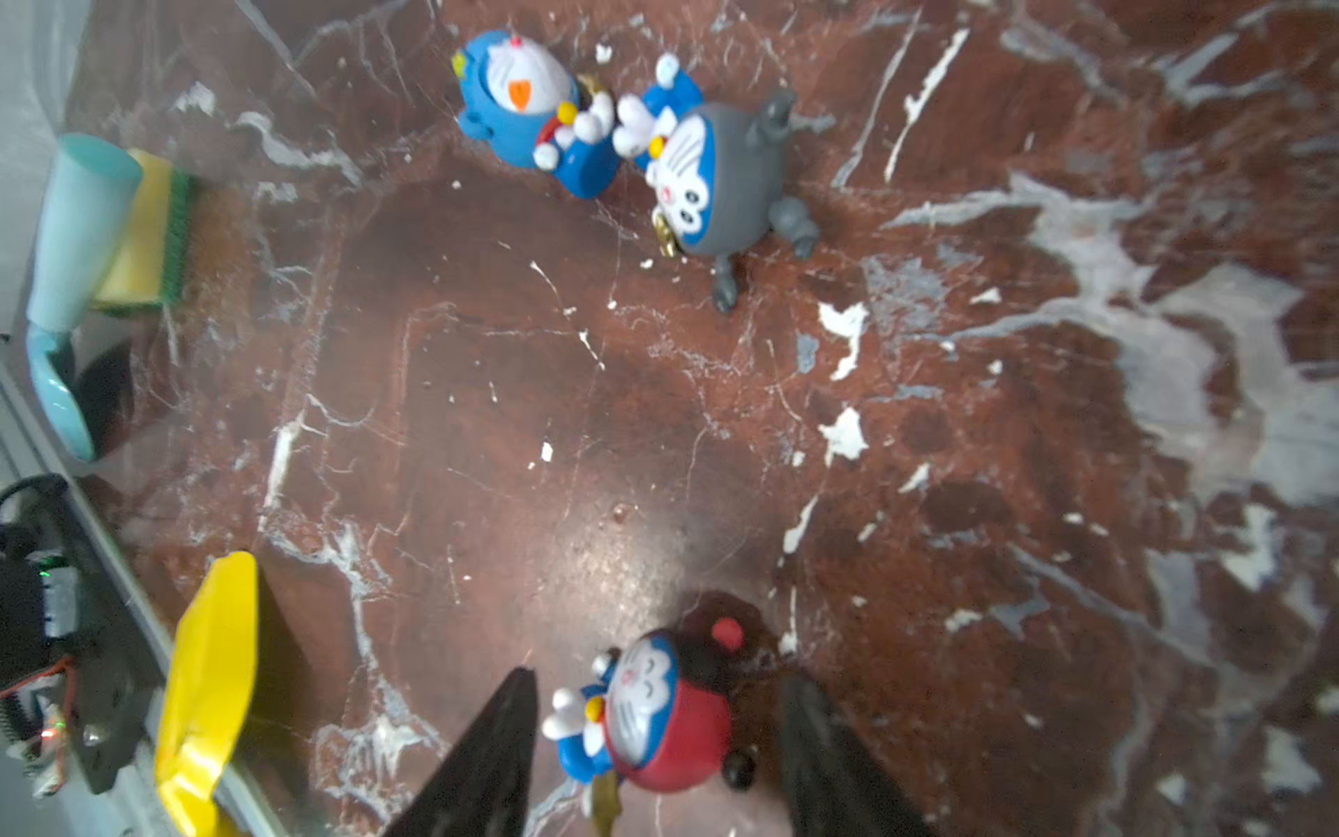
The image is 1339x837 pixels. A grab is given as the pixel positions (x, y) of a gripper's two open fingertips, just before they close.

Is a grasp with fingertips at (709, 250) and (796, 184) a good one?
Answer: No

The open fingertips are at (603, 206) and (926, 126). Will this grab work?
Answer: Yes

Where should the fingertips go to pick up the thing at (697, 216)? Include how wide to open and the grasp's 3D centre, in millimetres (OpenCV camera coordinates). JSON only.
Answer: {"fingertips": [[657, 289], [862, 135]], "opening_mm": 55, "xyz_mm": [23, -45, 112]}

